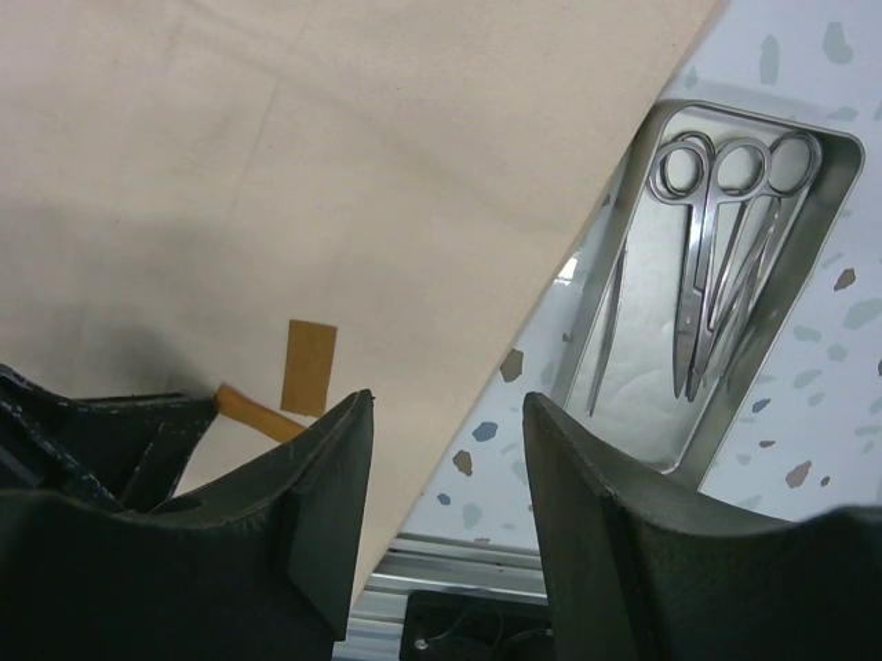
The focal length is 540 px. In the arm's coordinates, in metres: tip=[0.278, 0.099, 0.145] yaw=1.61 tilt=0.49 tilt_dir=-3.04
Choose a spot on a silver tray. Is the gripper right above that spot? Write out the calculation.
Silver tray: at (675, 434)
Where the gripper would land: (458, 274)
Gap right in the picture ~ 0.125 m
Gap up in the picture ~ -0.097 m
Picture right, in the arm's axes = (cos(yaw), sin(yaw)) = (cos(1.61), sin(1.61)) = (-0.039, 0.999)
Picture up, in the arm's axes = (-sin(yaw), cos(yaw)) = (-0.999, -0.039)
Move = gap right * picture right + gap up * picture up = 0.125 * (-0.039, 0.999) + (-0.097) * (-0.999, -0.039) = (0.092, 0.129) m
New position = tip + move = (0.278, 0.099) + (0.092, 0.129) = (0.370, 0.228) m
Length of the move = sqrt(0.092**2 + 0.129**2) = 0.158 m
Lined up (within 0.02 m)? 0.158 >= 0.02, so no
